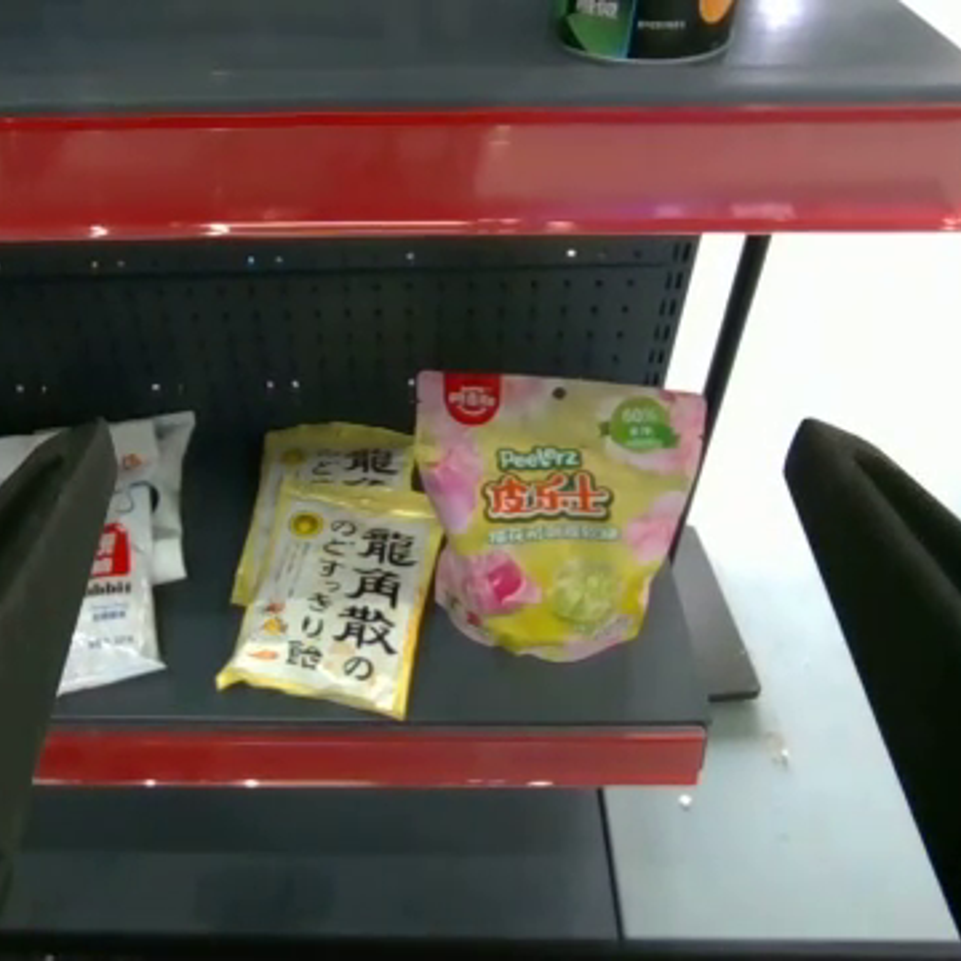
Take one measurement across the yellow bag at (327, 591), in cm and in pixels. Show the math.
True span ~ 12.0 cm
Endpoints: (259, 578), (422, 611)
Apparent span = sqrt((422 - 259)**2 + (611 - 578)**2) = 166 px
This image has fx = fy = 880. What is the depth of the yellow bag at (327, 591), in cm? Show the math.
Depth = focal length * true span / apparent span = 880 * 12.0 / 166 = 63.6 cm
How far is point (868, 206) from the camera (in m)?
0.292
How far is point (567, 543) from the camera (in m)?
0.558
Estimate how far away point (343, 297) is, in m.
0.696
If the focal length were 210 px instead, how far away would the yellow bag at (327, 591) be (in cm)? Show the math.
Depth = focal length * true span / apparent span = 210 * 12.0 / 166 = 15.2 cm
